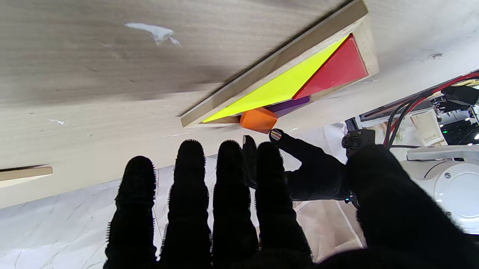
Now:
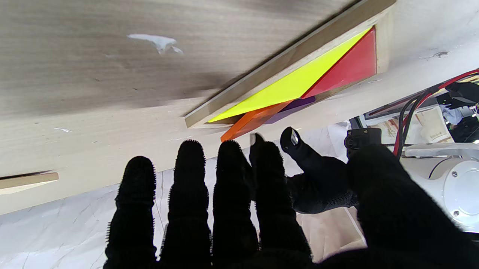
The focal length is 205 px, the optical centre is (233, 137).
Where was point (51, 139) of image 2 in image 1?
[46, 131]
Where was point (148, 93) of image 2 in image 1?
[144, 86]
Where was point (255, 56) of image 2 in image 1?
[252, 51]
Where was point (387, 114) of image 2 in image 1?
[382, 116]
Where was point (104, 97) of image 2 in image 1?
[101, 88]
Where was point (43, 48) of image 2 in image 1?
[39, 34]
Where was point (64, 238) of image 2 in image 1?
[58, 235]
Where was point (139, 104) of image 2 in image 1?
[136, 97]
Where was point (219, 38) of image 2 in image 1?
[217, 30]
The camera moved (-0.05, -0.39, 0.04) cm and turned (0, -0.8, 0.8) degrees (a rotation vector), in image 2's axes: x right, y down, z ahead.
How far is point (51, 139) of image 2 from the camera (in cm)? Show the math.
In image 1: (46, 131)
Lens distortion: small
With the camera's turn undone = (46, 131) rotated by (0, 0.8, -0.8) degrees = (51, 134)
Shift in y = 134 - 139 = -5 px, too small to triangulate
Depth ≈ 14.8 cm
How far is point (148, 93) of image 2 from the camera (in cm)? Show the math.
In image 1: (144, 86)
Lens distortion: small
With the camera's turn undone = (144, 86) rotated by (0, 0.8, -0.8) degrees = (147, 88)
Shift in y = 88 - 93 = -5 px, too small to triangulate
Depth ≈ 13.2 cm
